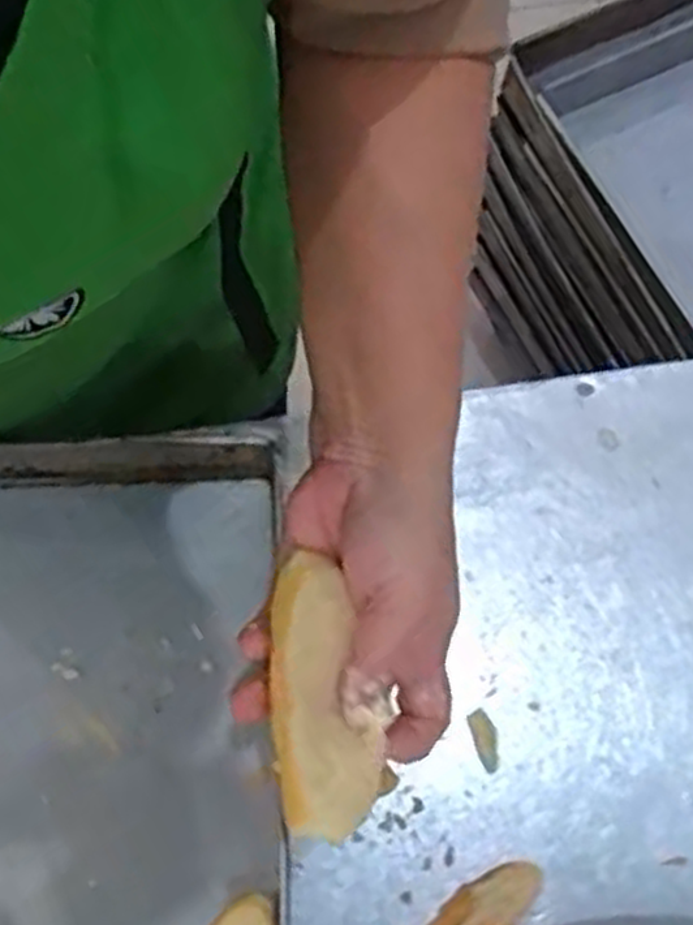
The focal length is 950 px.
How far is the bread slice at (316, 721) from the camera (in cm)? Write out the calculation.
Opposite edges: (297, 549), (343, 841)
True size ≈ 11.3 cm
Size in the image = √((343 − 297)² + (841 − 549)²) = 296 px
Distance = focal length × true size / size in the image = 950 × 11.3 / 296 = 36.3 cm
